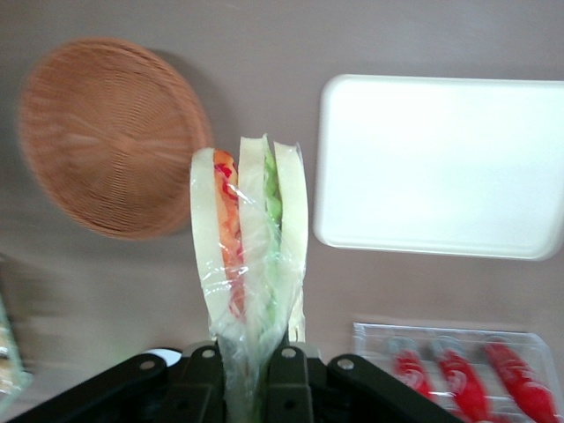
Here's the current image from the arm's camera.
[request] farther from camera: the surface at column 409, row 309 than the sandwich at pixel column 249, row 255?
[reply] Yes
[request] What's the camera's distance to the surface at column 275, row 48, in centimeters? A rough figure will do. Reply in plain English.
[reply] The surface at column 275, row 48 lies at roughly 48 cm from the camera.
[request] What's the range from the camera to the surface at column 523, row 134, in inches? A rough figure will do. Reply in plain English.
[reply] The surface at column 523, row 134 has a depth from the camera of 19 in.
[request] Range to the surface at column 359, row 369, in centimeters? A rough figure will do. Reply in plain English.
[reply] Looking through the camera, the surface at column 359, row 369 is about 11 cm away.
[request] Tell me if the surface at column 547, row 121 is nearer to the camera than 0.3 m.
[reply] No
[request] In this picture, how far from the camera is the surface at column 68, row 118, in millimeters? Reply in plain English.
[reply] From the viewpoint of this photo, the surface at column 68, row 118 is 539 mm away.
